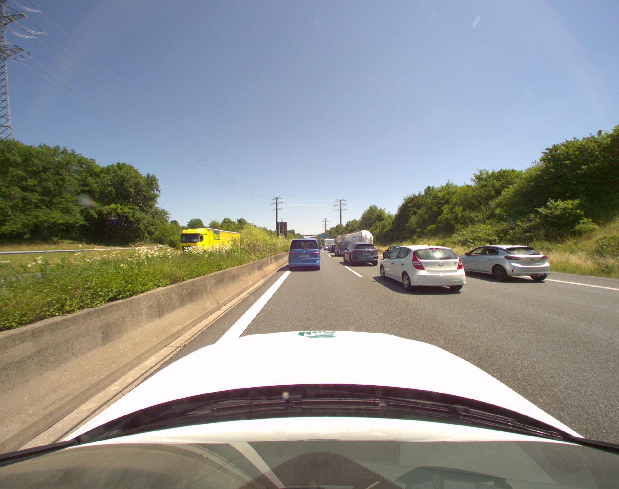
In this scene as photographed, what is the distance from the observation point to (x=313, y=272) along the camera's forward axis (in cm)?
1279

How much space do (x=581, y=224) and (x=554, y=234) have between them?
214 cm

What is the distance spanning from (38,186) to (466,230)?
215 ft

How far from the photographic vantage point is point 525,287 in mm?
7808

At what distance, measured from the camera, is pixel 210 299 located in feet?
18.1

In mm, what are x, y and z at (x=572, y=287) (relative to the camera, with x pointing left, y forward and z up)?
(-8573, 7675, -1455)

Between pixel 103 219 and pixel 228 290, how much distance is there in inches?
2535

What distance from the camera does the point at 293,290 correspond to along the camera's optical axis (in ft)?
24.9

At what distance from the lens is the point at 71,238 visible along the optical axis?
4766 centimetres

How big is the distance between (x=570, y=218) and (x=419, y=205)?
32.7 m

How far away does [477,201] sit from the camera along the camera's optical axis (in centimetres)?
3241

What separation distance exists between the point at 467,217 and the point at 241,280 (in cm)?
3419

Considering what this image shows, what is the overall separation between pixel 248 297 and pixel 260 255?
18.2 feet

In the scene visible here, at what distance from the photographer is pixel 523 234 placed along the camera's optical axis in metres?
20.5

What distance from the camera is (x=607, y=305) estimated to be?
542cm

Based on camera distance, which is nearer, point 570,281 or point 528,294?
point 528,294

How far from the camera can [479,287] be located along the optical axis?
7.96 metres

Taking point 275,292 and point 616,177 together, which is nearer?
point 275,292

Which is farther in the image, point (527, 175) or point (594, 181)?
point (527, 175)

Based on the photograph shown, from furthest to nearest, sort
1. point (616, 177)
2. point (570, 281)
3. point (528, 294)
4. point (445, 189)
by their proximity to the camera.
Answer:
point (445, 189) → point (616, 177) → point (570, 281) → point (528, 294)

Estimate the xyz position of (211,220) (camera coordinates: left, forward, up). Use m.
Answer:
(33.00, 74.88, 7.11)

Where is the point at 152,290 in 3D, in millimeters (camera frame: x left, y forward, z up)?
(2645, 3794, -762)

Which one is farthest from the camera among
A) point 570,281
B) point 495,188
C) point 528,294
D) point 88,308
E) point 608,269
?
point 495,188
